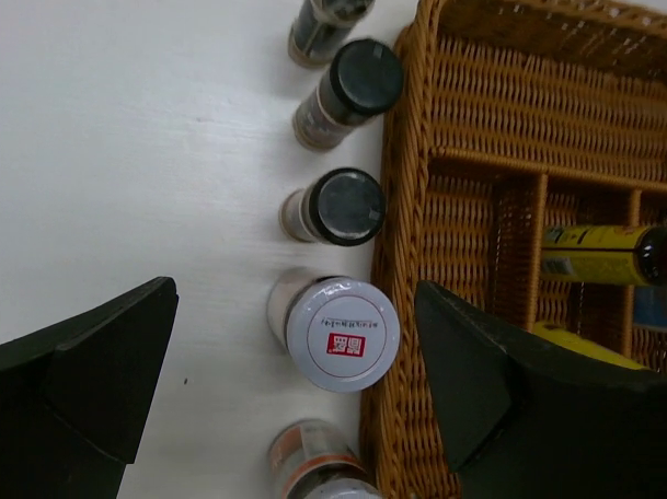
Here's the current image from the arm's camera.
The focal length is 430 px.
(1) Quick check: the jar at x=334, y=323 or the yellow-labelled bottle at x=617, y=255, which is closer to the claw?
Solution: the jar
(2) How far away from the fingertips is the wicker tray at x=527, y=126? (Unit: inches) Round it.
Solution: 12 inches
